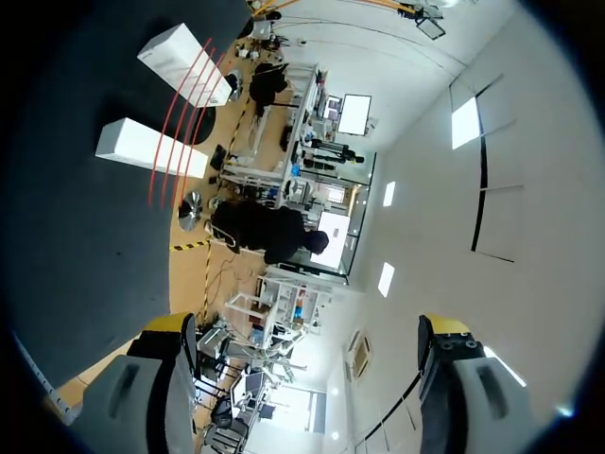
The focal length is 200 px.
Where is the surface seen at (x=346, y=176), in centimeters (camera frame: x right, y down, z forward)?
(122.7, -172.8, 602.0)

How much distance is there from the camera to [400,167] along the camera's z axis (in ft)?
13.28

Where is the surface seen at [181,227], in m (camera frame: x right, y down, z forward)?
(-1.109, -0.035, 1.499)

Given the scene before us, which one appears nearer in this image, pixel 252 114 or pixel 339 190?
pixel 252 114

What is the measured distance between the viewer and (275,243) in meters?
1.53

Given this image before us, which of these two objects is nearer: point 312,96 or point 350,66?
point 312,96

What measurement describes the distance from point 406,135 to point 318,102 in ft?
9.33

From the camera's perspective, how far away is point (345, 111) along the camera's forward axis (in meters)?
2.22

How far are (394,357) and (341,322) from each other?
2.58 metres

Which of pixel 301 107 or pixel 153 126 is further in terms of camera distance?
pixel 301 107

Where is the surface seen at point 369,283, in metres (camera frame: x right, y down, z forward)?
(1.477, 1.238, 4.502)

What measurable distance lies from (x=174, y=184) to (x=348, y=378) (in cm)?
460.8

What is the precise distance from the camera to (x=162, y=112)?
32.7 cm

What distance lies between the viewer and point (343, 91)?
303.5cm

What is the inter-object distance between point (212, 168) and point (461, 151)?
2.83 meters

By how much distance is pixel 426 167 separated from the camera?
2.73 metres

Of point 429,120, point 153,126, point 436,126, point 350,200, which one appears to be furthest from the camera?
point 350,200

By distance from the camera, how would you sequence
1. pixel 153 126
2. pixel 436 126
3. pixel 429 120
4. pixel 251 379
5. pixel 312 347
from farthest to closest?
1. pixel 312 347
2. pixel 429 120
3. pixel 436 126
4. pixel 251 379
5. pixel 153 126

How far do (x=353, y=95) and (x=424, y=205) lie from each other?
1912 millimetres

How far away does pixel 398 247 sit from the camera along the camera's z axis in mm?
3395

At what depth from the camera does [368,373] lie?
2.78 meters

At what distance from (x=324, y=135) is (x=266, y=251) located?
393.0 cm

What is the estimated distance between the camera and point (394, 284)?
10.193 feet
